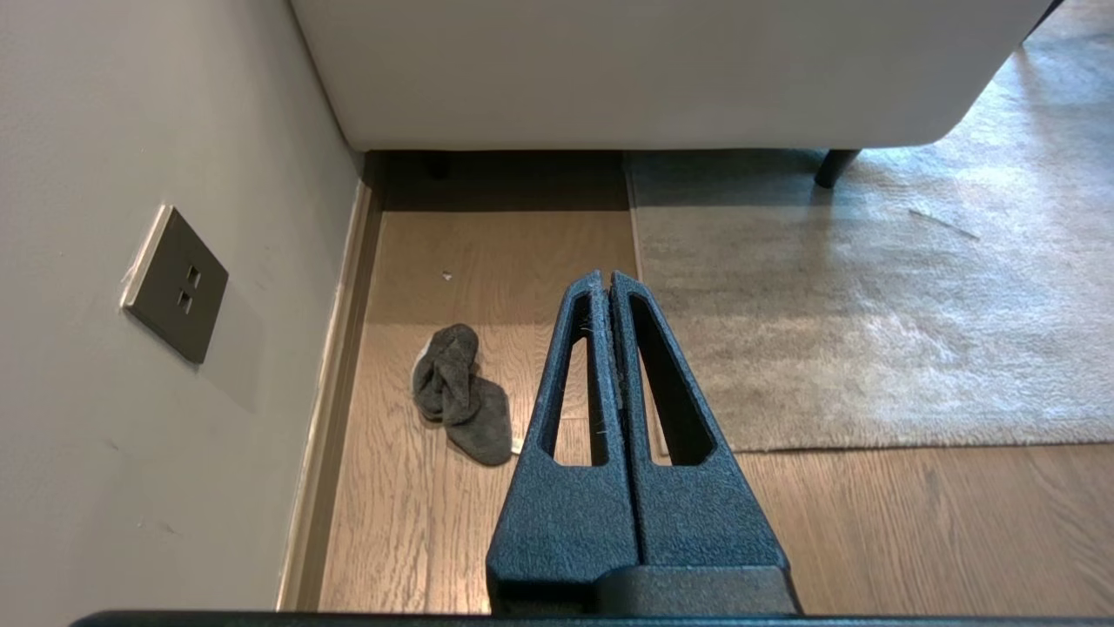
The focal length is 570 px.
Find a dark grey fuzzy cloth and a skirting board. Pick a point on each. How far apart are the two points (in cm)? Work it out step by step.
Dark grey fuzzy cloth: pixel (462, 401), depth ≈ 69.1 cm
Skirting board: pixel (303, 564), depth ≈ 60.5 cm
Difference in the image plane ≈ 22.5 cm
Depth difference = 69.1 − 60.5 = 8.6 cm
Distance = √(difference in the image plane² + depth difference²) = √(22.5² + 8.6²) = 24.1 cm
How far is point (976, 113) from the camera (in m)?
1.063
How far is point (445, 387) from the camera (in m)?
0.708
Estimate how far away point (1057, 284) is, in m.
0.866
